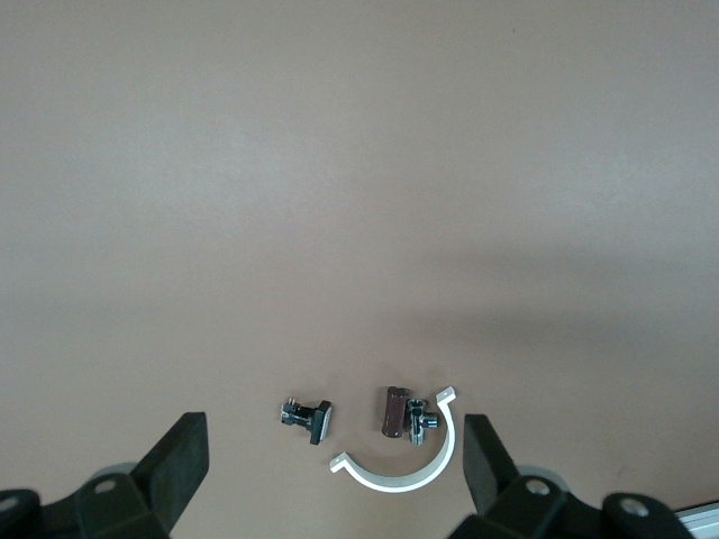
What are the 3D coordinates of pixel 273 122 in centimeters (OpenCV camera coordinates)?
(-11.2, -19.0, 54.3)

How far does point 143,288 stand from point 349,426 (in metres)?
0.336

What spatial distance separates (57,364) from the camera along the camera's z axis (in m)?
0.595

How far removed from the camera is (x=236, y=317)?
581 millimetres

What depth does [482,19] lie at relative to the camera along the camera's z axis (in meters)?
0.522

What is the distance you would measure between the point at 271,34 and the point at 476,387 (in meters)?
0.525

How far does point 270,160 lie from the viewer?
1.806 feet

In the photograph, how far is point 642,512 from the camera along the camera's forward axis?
9.3 cm

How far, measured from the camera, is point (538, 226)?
1.826ft

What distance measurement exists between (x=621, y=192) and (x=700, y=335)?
0.222 m

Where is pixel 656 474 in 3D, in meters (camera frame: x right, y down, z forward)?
(0.410, 0.280, 0.603)

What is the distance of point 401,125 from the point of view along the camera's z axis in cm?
54.1

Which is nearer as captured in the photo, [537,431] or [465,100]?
[465,100]

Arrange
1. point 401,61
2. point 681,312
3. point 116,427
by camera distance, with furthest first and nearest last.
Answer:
1. point 116,427
2. point 681,312
3. point 401,61

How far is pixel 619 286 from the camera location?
566 mm

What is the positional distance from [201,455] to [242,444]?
19.87 inches

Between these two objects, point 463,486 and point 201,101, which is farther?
point 463,486
